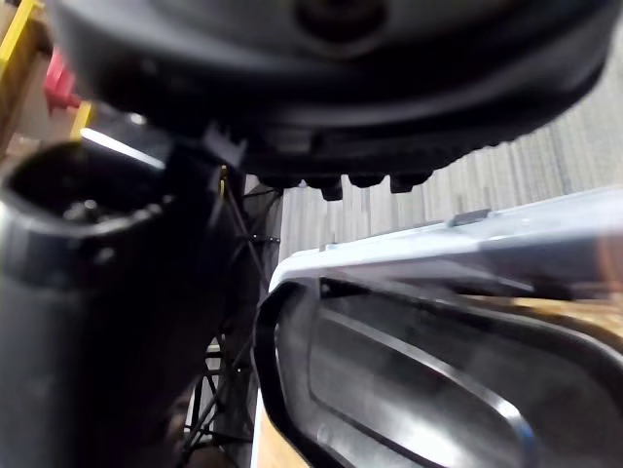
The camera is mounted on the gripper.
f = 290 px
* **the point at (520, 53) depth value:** 1.7 in
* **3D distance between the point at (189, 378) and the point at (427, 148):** 2.9 in
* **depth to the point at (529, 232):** 5.2 in
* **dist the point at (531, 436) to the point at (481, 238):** 3.5 in
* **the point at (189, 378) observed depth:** 2.7 in
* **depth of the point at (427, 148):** 2.5 in
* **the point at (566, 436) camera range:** 4.6 in
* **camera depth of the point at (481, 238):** 5.6 in
